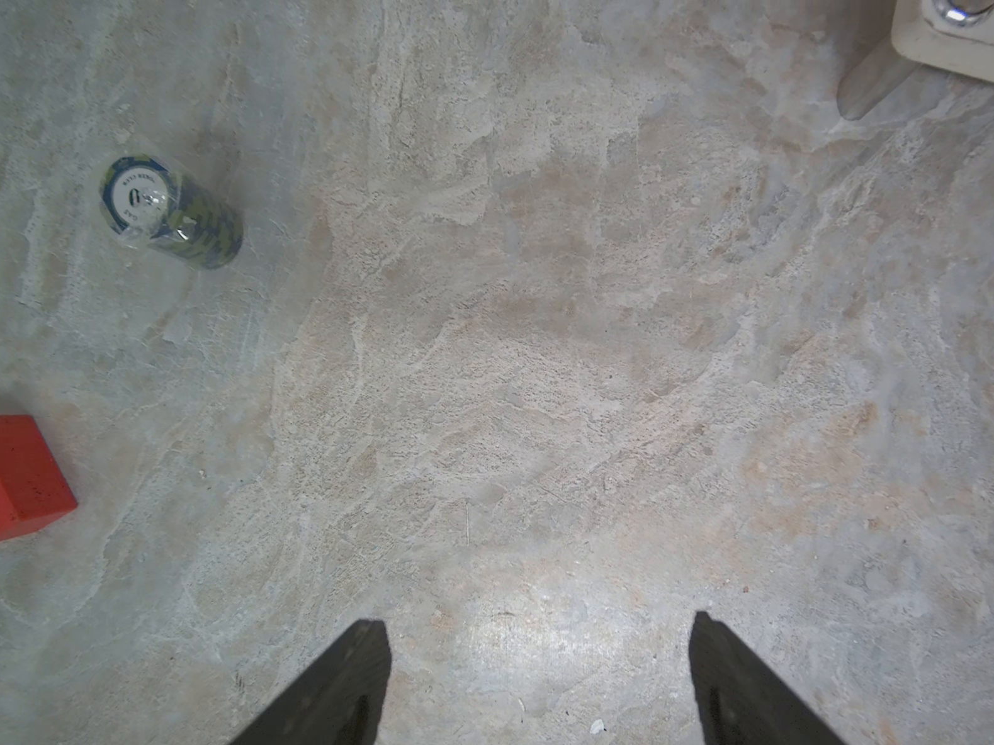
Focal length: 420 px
how should u move the fingers to reach the plastic-wrapped chip roll (side, height, depth)
(1) left: 179mm; down: 69mm; forward: 151mm (2) right: 179mm; down: 69mm; forward: 151mm (3) left: 179mm; up: 69mm; forward: 151mm (4) right: 179mm; up: 69mm; forward: 151mm

3

